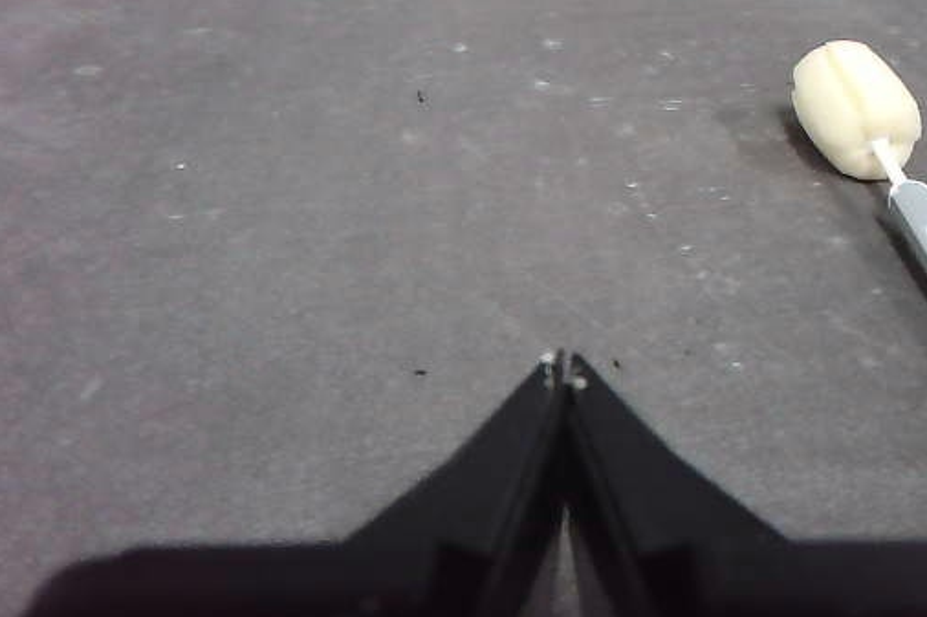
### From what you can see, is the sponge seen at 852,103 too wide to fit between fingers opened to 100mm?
nope

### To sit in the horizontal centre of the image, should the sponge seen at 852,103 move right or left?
left

